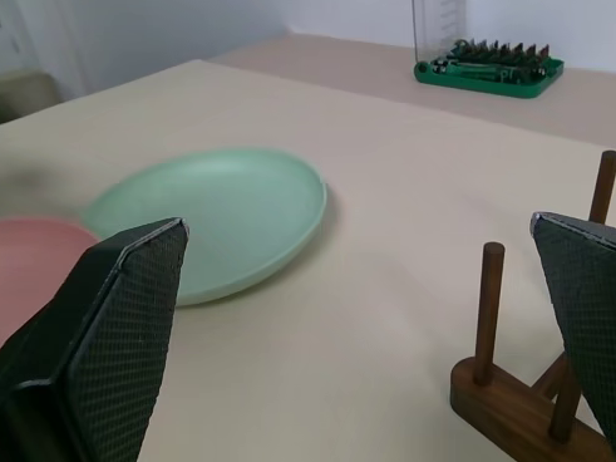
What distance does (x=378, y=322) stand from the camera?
28.6cm

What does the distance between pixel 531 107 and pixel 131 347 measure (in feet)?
1.739

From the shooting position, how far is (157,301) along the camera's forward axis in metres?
0.085

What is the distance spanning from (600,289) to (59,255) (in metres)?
0.333

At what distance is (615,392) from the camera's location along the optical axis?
0.076m

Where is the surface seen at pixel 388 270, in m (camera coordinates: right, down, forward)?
(0.052, 0.025, 0.321)

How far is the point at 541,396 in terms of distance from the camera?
0.217m

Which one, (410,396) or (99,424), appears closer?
(99,424)

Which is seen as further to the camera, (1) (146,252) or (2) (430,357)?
(2) (430,357)

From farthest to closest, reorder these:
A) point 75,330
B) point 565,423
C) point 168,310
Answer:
point 565,423
point 168,310
point 75,330

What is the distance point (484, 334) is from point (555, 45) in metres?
0.530

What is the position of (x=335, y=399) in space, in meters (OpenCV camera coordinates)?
(0.014, 0.083, 0.249)

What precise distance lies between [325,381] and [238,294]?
0.290 feet

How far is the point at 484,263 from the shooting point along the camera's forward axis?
0.604ft

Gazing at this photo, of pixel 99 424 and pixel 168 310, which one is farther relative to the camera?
pixel 168 310

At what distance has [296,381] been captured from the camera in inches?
10.26

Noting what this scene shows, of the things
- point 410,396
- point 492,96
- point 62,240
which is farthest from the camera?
point 492,96

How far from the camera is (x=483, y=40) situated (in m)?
0.647

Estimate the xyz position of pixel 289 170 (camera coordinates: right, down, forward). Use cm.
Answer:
(-1.5, -5.1, 40.9)

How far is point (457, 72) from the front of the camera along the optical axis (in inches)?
22.67

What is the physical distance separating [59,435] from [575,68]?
26.72 inches

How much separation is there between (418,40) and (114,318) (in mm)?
605

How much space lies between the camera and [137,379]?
0.248ft
